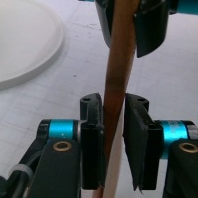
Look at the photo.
Question: please estimate depth for the spatula near (119, 57)
Answer: 82 mm

Question: Of point (134, 194) and point (86, 38), is the latter farther from the camera?
Answer: yes

Question: For point (116, 36) and point (77, 108), whose distance to the camera is larger?
Answer: point (77, 108)

Question: Depth of point (192, 74) from the viewer?
Answer: 295 mm

Question: Is point (121, 5) at less than 34 mm from the camera?
Answer: no

Question: Between the spatula near (119, 57) and point (134, 194), how far is it?
Answer: 142 mm

